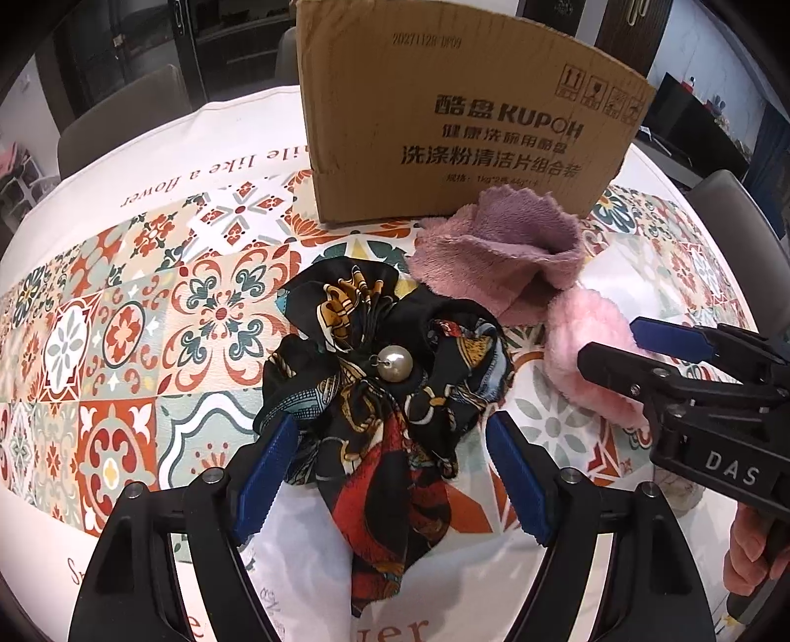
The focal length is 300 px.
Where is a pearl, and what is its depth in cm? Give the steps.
Pixel: (393, 362)
Edge pixels: (376, 364), (413, 364)
Size in the image = 413 - 376 = 37 px
Physical size ≈ 1.6 cm
Distance from the camera = focal length × physical size / size in the image = 300 × 1.6 / 37 = 13.0 cm
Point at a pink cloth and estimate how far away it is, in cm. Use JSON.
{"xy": [582, 317], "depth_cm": 13.3}
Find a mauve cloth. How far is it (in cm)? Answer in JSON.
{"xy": [506, 253], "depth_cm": 12.2}
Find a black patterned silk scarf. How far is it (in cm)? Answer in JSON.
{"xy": [376, 444], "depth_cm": 10.1}
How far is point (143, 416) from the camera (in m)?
0.133
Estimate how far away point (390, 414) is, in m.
0.115
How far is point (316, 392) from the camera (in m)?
0.117
